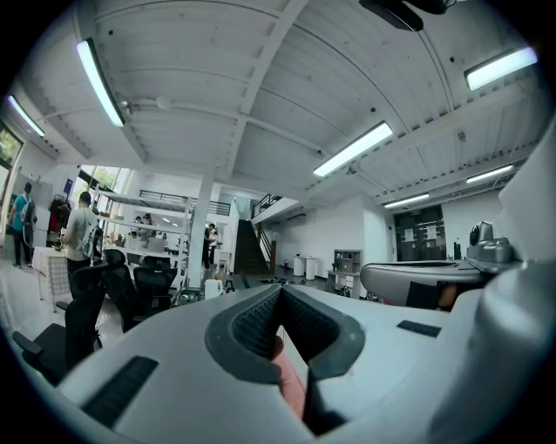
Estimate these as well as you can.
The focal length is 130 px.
What's the depth to point (x=314, y=265)?
a. 2.9 m b. 4.1 m
b. 4.1 m

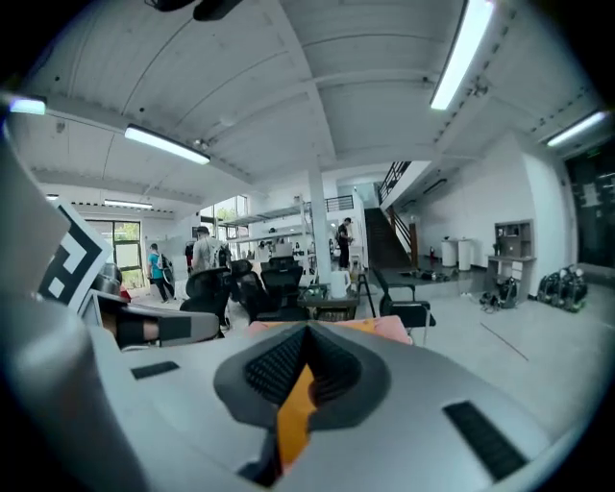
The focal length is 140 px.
What's the depth to point (x=196, y=177)?
a. 2.3 m b. 1.2 m
a. 2.3 m

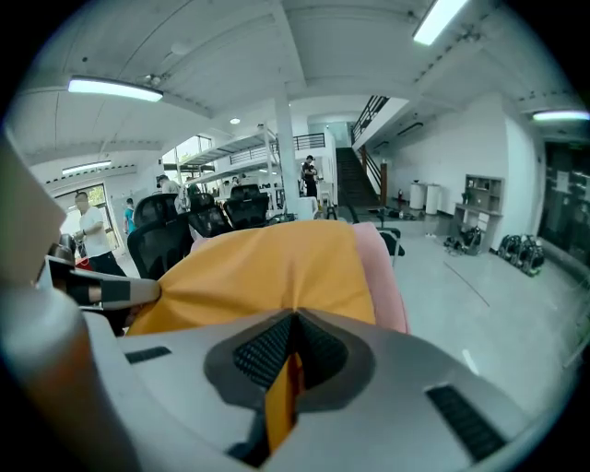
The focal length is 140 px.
What's the depth to point (x=403, y=292)?
a. 0.5 m b. 1.8 m c. 1.1 m d. 0.7 m
c. 1.1 m

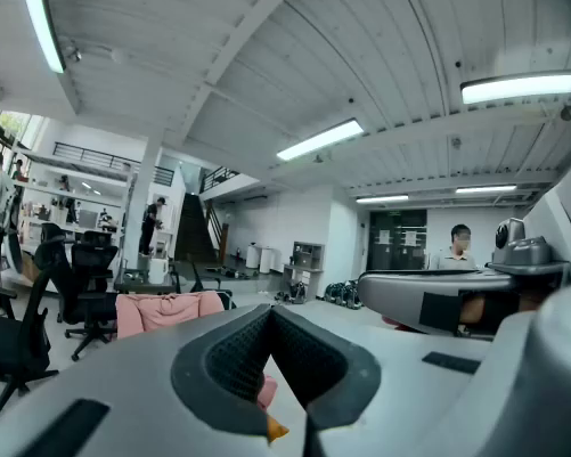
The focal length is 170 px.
What's the depth to point (x=154, y=131)?
a. 6.2 m b. 4.3 m c. 2.1 m d. 3.0 m
c. 2.1 m

